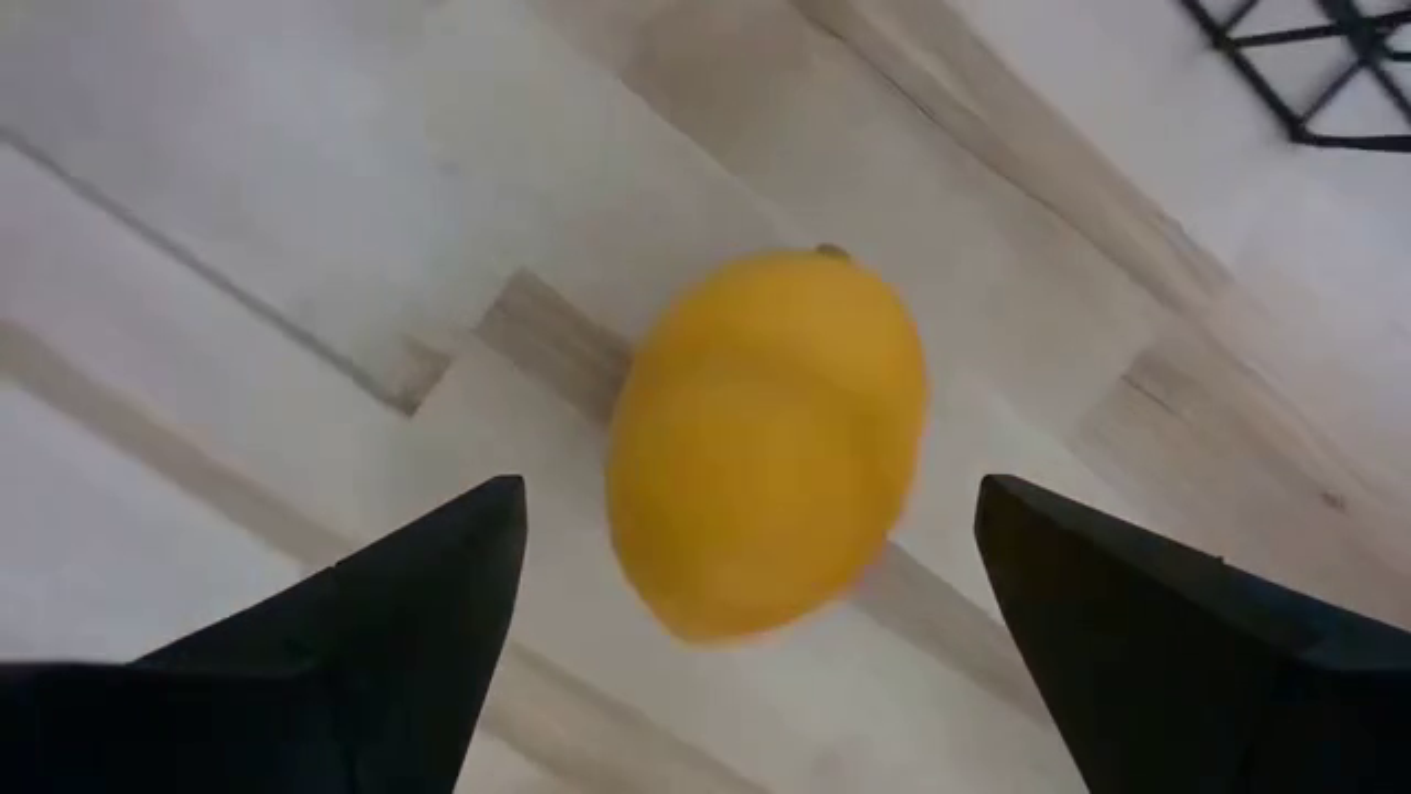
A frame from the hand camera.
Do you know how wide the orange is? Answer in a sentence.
I'd say 5.6 cm.
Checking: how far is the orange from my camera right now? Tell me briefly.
11.4 cm or so.
